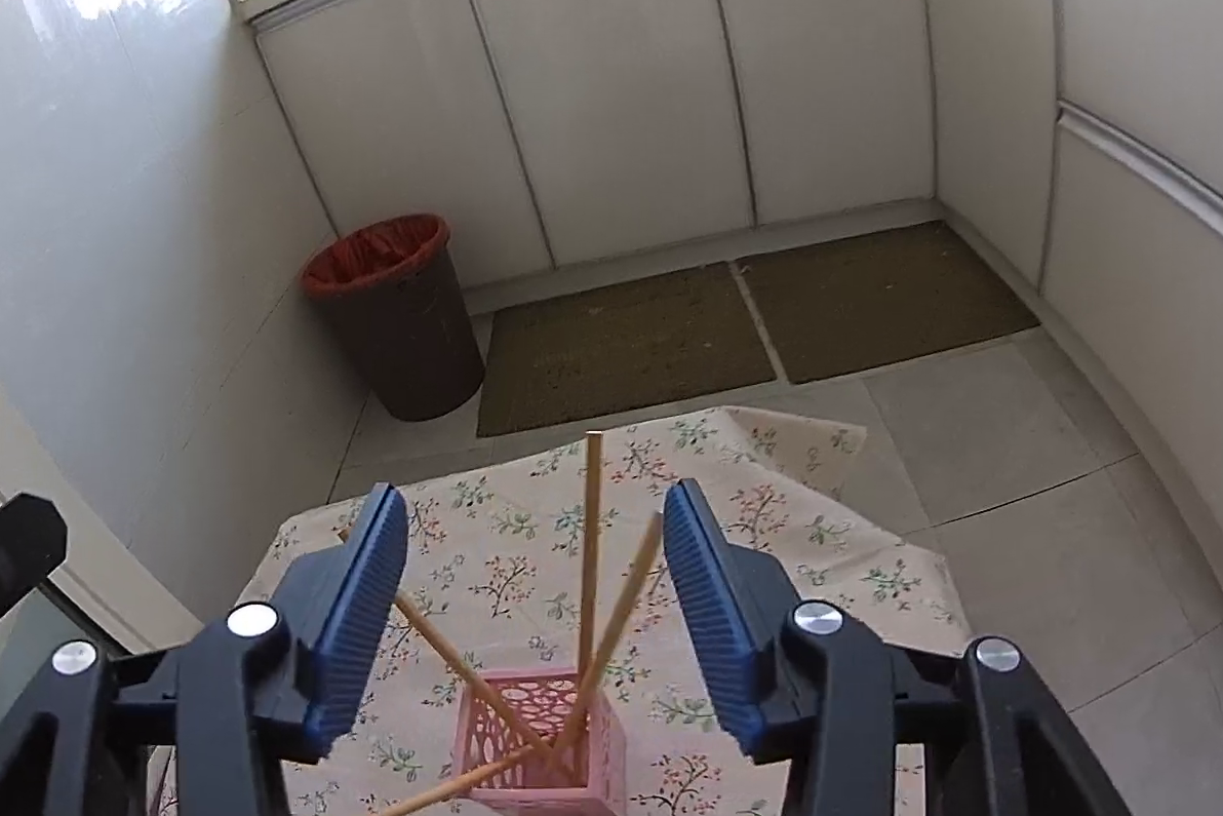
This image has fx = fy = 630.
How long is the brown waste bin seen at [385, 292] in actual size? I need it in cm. approx. 37 centimeters
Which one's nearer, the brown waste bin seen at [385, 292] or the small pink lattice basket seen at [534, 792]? the small pink lattice basket
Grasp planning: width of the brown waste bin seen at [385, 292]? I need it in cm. approx. 22 centimeters
